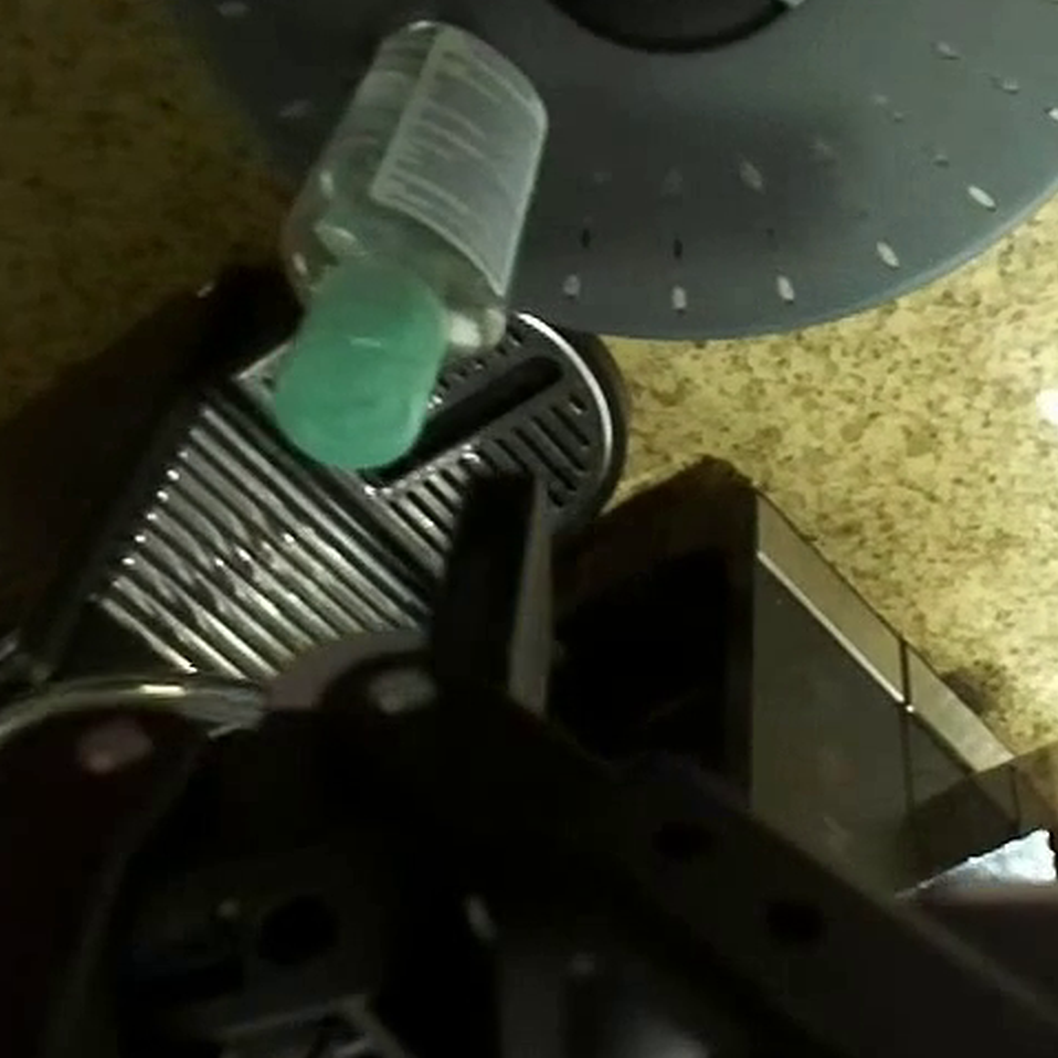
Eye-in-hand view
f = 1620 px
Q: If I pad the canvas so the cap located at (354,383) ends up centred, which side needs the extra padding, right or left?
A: left
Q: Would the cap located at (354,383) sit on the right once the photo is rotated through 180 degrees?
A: yes
